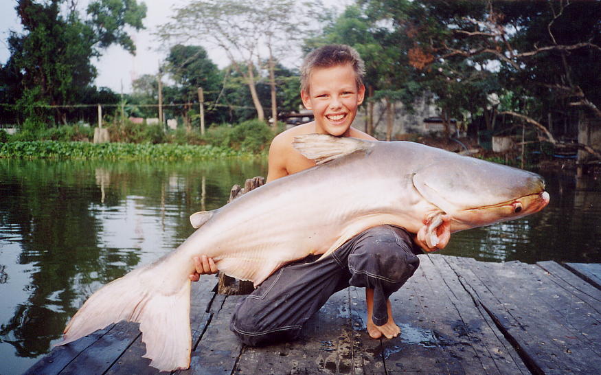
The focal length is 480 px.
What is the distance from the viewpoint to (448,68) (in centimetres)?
1723

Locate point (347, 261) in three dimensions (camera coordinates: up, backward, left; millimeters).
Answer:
(-324, -2125, -205)

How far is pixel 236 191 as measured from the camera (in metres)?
2.92

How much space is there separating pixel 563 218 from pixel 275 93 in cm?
1983

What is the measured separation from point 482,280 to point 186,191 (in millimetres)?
6751

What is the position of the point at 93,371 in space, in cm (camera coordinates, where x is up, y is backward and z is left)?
(-67, -175, 75)

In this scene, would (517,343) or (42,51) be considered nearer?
(517,343)

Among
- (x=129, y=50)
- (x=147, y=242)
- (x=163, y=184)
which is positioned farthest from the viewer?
(x=129, y=50)

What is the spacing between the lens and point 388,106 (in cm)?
2073

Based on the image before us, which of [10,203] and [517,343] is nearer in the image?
[517,343]

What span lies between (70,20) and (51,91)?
21.3ft

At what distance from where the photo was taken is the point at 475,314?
238cm

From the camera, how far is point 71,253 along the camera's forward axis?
16.1ft

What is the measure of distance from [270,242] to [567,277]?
2.14m

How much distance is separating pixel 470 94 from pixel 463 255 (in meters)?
13.9

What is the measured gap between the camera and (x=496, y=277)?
3.04 meters

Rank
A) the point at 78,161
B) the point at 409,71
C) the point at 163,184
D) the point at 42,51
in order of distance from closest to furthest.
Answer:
the point at 163,184
the point at 78,161
the point at 409,71
the point at 42,51

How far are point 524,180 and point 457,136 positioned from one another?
21.7 meters

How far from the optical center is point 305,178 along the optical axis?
1.92 metres

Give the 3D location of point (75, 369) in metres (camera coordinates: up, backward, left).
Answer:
(-0.67, -1.77, 0.82)

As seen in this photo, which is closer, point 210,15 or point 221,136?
point 221,136

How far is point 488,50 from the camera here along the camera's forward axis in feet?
44.6

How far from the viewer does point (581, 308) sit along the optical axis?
2.49m
